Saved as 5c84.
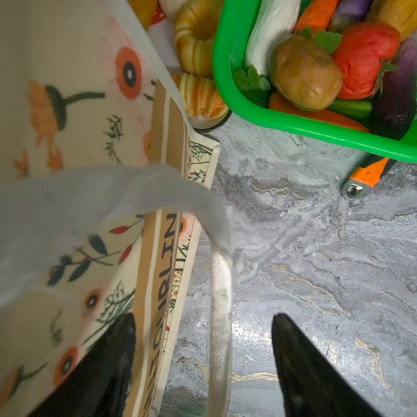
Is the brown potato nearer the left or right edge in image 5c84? right
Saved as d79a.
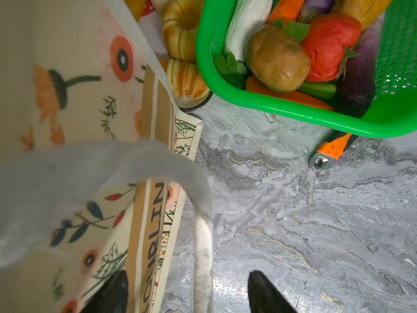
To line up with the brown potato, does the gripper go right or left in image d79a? right
